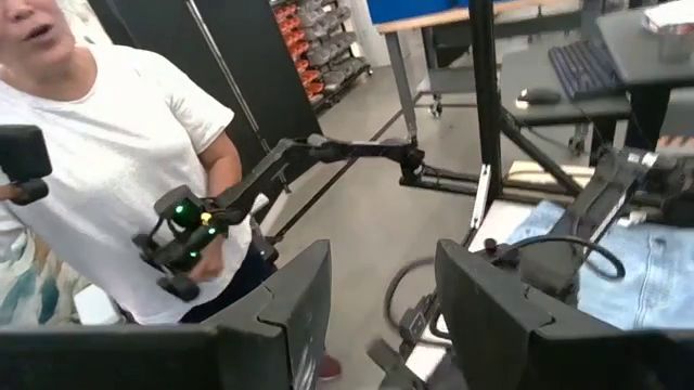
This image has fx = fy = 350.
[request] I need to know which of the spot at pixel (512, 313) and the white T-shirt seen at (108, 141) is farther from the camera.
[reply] white T-shirt seen at (108, 141)
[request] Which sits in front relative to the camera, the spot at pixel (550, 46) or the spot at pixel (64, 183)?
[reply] spot at pixel (64, 183)
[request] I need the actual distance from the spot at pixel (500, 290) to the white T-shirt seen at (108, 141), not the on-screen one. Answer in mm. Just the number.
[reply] 712
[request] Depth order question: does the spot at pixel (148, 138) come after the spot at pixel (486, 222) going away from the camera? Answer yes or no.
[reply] no
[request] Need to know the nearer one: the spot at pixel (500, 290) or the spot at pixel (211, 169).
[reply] spot at pixel (500, 290)
